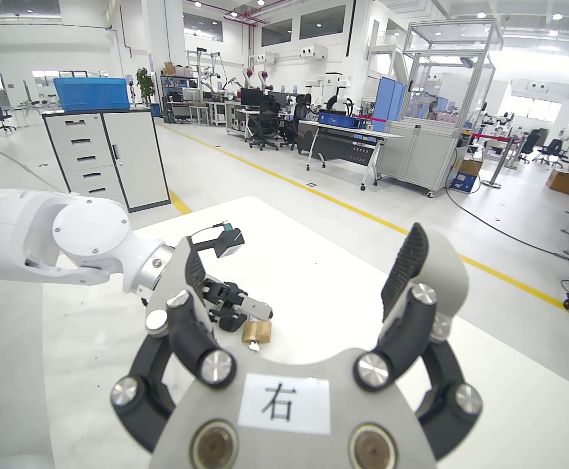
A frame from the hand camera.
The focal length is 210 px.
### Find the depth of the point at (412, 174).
309 cm from the camera.

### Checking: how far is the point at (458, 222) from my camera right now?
Somewhere near 230 cm.

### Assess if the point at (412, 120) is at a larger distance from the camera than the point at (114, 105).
yep

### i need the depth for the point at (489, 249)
Somewhere near 187 cm.

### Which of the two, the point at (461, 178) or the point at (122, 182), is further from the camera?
The point at (461, 178), I'd say.

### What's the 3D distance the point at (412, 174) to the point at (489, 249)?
It comes to 156 cm.

